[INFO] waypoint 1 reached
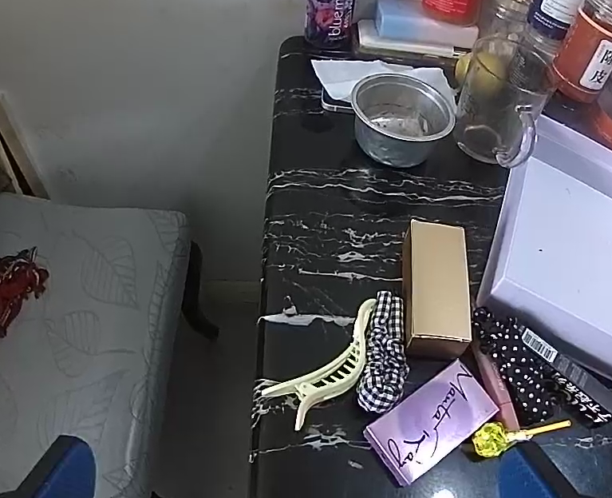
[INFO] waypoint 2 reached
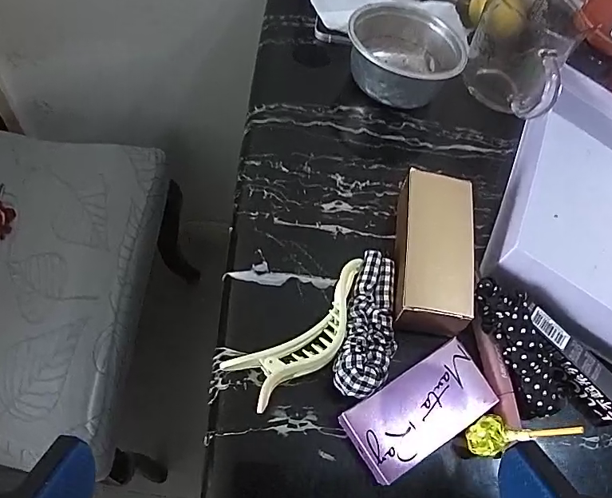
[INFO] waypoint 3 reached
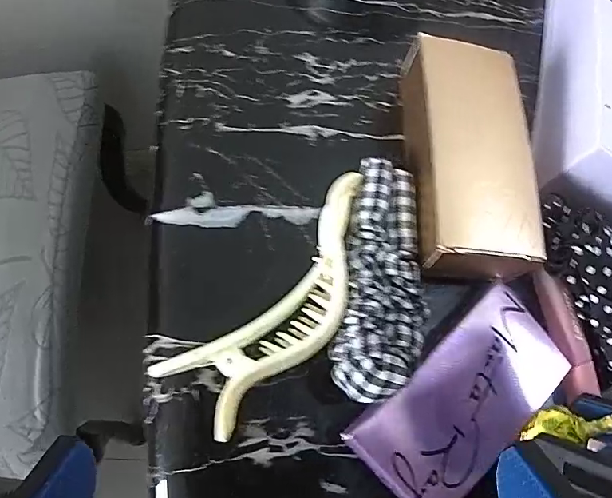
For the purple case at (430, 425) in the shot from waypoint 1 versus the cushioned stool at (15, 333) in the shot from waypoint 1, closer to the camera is the purple case.
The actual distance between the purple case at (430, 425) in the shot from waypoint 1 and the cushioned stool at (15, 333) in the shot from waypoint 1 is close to 59.8 cm.
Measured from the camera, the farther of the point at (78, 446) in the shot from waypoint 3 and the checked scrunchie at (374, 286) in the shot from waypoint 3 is the checked scrunchie at (374, 286) in the shot from waypoint 3.
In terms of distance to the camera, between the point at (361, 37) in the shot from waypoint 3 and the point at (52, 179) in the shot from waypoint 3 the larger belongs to the point at (52, 179) in the shot from waypoint 3.
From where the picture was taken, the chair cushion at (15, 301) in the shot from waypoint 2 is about 55.9 cm away.
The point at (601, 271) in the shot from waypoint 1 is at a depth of 41.0 cm.
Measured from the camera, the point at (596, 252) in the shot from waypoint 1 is 42.3 cm away.
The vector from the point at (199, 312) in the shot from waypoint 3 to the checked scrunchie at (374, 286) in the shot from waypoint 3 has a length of 6.8 cm.
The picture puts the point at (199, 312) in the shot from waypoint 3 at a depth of 18.5 cm.
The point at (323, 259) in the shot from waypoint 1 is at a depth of 39.8 cm.
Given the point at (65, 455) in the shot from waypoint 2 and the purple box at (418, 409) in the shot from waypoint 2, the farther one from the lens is the purple box at (418, 409) in the shot from waypoint 2.
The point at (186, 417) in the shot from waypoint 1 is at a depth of 102.5 cm.
